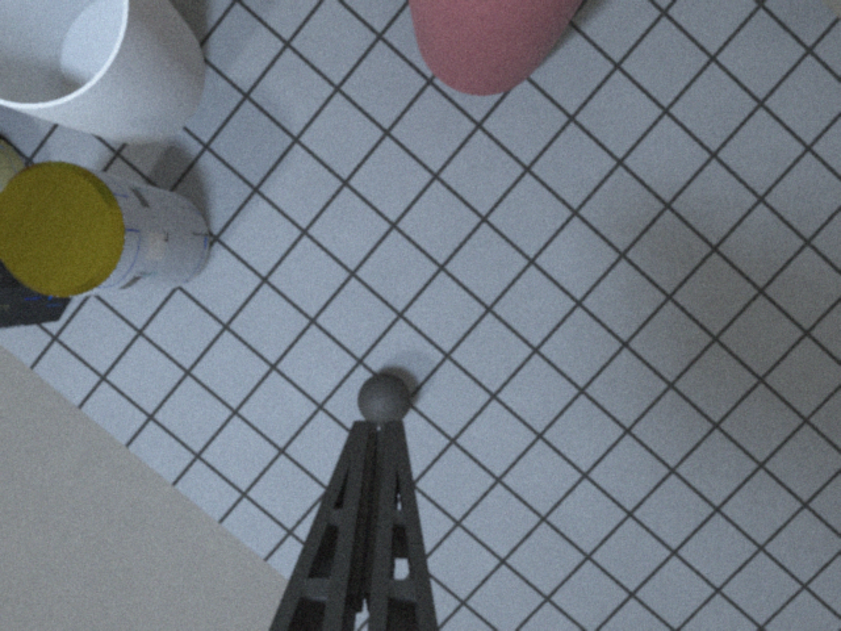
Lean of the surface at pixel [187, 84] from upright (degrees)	5°
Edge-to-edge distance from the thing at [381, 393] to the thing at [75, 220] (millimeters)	150 mm
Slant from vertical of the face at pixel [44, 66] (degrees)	5°
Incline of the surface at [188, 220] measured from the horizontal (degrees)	90°
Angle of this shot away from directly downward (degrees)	6°
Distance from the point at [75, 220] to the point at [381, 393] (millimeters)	207 mm
